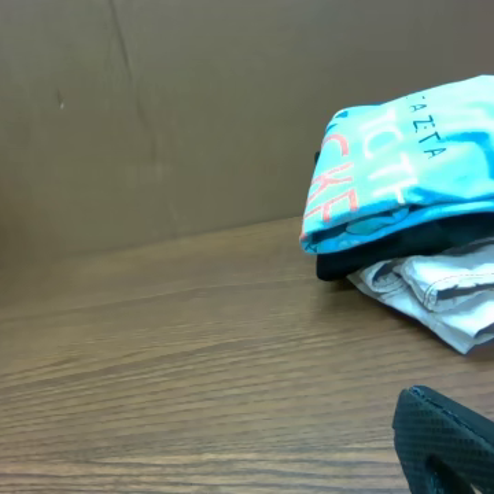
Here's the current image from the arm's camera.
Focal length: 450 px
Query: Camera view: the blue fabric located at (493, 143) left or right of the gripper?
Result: Confirmed: right.
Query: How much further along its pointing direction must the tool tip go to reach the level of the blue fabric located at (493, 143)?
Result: Approximately 24.3 centimetres.
